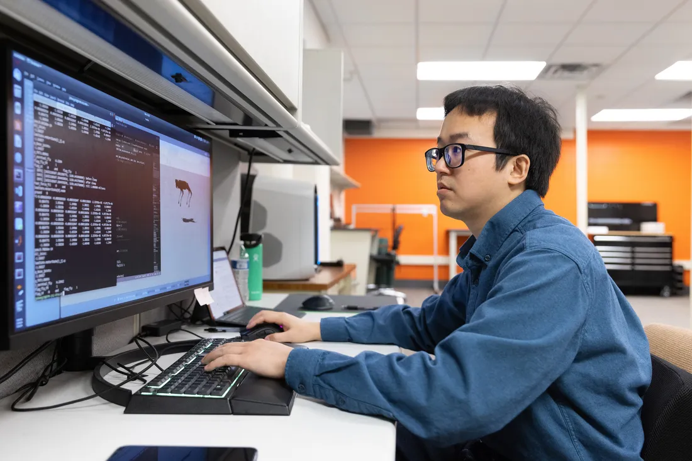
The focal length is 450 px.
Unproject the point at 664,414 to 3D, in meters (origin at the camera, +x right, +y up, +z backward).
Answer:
(0.49, -0.28, -0.69)

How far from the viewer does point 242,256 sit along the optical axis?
1.60 meters

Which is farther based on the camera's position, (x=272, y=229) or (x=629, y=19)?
(x=629, y=19)

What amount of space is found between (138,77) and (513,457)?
91 centimetres

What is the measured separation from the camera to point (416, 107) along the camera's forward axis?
622cm

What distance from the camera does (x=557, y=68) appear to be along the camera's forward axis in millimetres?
4586

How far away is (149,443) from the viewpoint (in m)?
0.54

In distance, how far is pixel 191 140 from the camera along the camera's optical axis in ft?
3.33

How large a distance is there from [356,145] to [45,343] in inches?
282

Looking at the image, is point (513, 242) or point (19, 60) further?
point (513, 242)

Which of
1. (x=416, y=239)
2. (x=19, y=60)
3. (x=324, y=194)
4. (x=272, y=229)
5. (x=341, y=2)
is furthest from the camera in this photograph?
(x=416, y=239)

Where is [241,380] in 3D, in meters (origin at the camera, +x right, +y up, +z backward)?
(-0.17, -0.24, -0.72)

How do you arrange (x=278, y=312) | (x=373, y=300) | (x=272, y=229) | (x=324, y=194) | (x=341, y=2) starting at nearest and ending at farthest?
(x=278, y=312) → (x=373, y=300) → (x=272, y=229) → (x=341, y=2) → (x=324, y=194)

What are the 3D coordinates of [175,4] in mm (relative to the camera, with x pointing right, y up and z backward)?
(-194, 256, -513)

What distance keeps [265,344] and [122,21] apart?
0.51 m

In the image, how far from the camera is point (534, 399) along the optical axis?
639mm

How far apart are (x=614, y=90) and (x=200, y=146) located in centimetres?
564

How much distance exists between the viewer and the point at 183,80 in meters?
0.79

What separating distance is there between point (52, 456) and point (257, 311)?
2.71 feet

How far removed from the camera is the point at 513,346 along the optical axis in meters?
0.60

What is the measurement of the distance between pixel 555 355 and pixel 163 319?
0.98m

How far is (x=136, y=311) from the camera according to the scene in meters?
0.78
